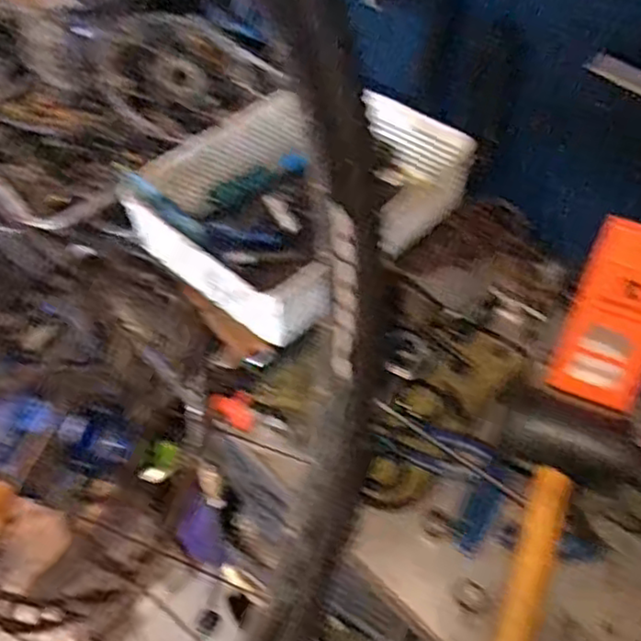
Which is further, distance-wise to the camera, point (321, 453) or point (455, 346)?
point (455, 346)

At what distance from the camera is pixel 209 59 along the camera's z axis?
0.941 metres

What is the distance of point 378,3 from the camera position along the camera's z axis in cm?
73.3

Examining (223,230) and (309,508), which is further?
(223,230)

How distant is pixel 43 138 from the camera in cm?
85.2

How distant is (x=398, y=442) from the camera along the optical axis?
65.7 cm

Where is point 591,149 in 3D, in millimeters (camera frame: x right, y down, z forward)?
(291, -184, 733)

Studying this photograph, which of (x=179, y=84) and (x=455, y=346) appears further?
(x=179, y=84)

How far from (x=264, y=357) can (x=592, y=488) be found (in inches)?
13.06

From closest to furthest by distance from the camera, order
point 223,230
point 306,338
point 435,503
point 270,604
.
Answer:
point 270,604
point 435,503
point 306,338
point 223,230

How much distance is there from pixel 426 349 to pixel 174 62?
0.485 metres

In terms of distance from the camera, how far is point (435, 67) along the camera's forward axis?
768mm

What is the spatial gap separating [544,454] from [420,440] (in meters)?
0.114

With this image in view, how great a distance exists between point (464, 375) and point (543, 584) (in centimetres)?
22.5

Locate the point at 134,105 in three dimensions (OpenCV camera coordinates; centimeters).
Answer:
(-22.8, -26.4, 83.7)

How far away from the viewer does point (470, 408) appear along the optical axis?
2.241 ft

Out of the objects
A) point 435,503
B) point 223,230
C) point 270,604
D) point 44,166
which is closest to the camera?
point 270,604

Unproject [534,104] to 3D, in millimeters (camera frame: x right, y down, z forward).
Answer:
(238, -240, 756)

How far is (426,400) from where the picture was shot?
27.11 inches

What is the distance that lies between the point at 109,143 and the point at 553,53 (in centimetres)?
52.5

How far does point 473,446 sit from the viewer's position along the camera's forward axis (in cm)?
65.1

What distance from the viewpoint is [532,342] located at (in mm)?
726

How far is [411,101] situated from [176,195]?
0.291 meters
